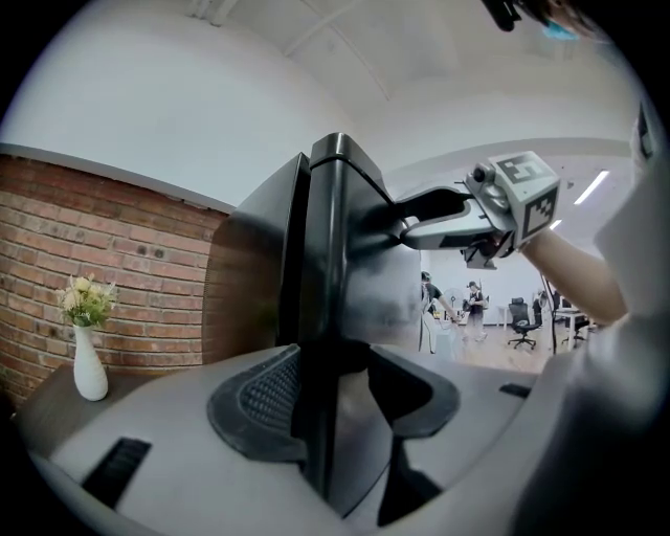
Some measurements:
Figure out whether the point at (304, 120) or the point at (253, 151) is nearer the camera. point at (253, 151)
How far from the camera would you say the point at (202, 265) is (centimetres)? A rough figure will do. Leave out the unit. 56
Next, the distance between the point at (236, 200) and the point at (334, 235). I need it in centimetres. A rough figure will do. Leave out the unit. 67
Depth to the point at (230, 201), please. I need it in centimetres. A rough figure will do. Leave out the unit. 55
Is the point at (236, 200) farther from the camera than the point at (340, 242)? Yes.
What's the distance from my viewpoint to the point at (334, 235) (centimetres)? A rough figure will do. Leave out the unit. 11
